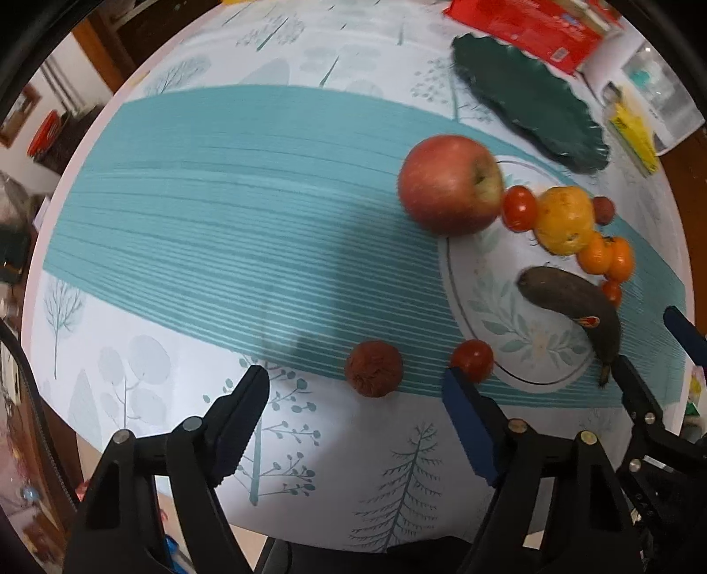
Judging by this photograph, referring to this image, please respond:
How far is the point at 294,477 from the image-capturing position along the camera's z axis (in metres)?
0.147

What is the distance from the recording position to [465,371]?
0.145 metres

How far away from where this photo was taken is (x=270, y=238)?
0.168 meters

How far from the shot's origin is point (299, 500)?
0.473 ft

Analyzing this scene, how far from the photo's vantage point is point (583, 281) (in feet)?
0.500

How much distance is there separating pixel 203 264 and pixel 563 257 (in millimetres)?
287

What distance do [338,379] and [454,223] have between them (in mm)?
113

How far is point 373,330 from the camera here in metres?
0.164

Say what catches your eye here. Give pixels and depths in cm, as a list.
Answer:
- small tomato [472,360]: 14.5 cm
- tabletop [176,397]: 14.8 cm
- rough dark-red fruit [374,368]: 13.7 cm
- apple [450,184]: 12.4 cm

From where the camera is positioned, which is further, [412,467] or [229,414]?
[412,467]

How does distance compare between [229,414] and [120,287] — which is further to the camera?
[120,287]

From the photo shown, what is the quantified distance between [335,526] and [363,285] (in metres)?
0.171

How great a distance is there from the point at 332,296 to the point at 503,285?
0.122 m

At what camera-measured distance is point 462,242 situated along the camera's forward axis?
177mm

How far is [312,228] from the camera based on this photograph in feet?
0.561

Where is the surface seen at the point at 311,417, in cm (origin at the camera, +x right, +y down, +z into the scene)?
(-2.5, 7.2, 15.4)

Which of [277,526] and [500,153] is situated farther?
[500,153]

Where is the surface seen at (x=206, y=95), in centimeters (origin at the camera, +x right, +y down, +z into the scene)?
(-14.7, -20.6, 18.6)
